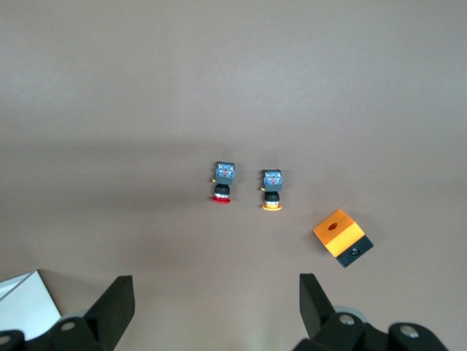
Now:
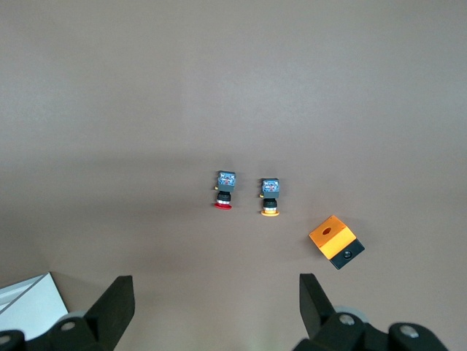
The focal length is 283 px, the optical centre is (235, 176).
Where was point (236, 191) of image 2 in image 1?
[235, 184]
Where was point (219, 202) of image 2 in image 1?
[217, 195]
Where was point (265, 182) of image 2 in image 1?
[266, 174]
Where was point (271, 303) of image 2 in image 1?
[272, 301]
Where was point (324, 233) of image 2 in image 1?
[330, 229]
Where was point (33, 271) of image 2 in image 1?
[20, 269]
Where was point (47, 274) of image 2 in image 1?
[35, 272]
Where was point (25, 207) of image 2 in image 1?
[8, 201]
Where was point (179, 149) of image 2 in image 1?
[174, 138]
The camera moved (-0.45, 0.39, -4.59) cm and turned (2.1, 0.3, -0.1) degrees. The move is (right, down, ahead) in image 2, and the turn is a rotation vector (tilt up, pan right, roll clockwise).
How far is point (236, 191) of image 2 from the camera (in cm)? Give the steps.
Match in image 1: (235, 184)
Lens distortion: small
Without the rotation = (235, 184) rotated by (-2.1, -0.3, 0.1) degrees = (233, 194)
Shift in x = 233 - 236 = -3 px, too small to triangulate
Depth by eye: about 61.3 cm
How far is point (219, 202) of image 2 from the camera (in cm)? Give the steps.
Match in image 1: (217, 195)
Lens distortion: small
Without the rotation = (217, 195) rotated by (-2.1, -0.3, 0.1) degrees = (215, 205)
Shift in x = 215 - 219 = -4 px, too small to triangulate
Depth by eye: about 58.3 cm
